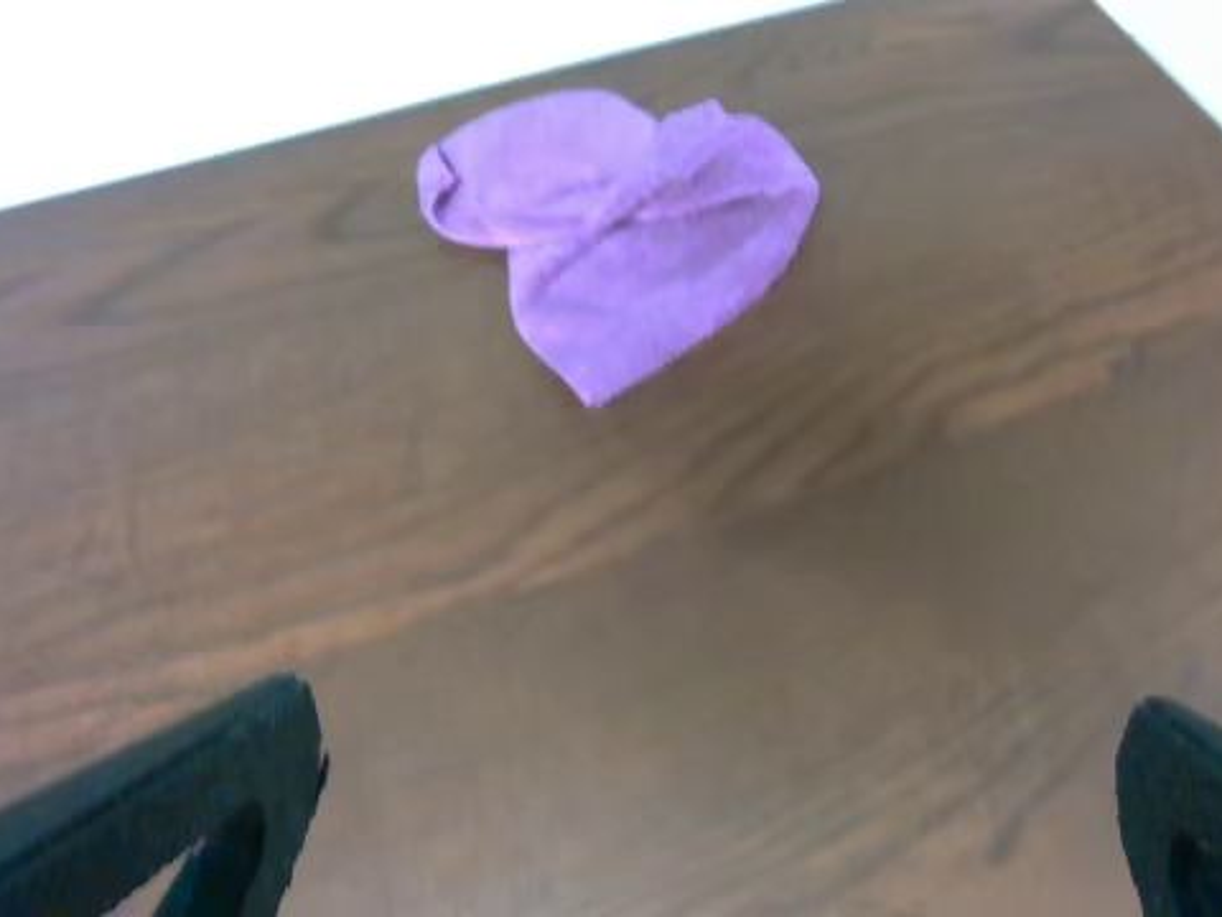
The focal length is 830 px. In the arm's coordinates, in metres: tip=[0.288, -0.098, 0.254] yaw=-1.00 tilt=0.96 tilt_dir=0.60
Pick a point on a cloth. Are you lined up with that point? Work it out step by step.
Cloth: pixel (647, 212)
Where the gripper would land if lowered vertically: (741, 882)
Error right in the image: about -0.050 m
Error up in the image: about 0.336 m
Image right, in the arm's axes = (cos(yaw), sin(yaw)) = (cos(-1.00), sin(-1.00)) = (0.540, -0.841)
Image up, in the arm's axes = (-sin(yaw), cos(yaw)) = (0.841, 0.540)
Move = error right * image right + error up * image up = -0.050 * (0.540, -0.841) + 0.336 * (0.841, 0.540) = (0.256, 0.223) m
Goal = tip + move = (0.288, -0.098) + (0.256, 0.223) = (0.544, 0.125) m
Distance to move = sqrt(0.256^2 + 0.223^2) = 0.340 m
Lined up (within 0.02 m)? 0.340 >= 0.02, so no
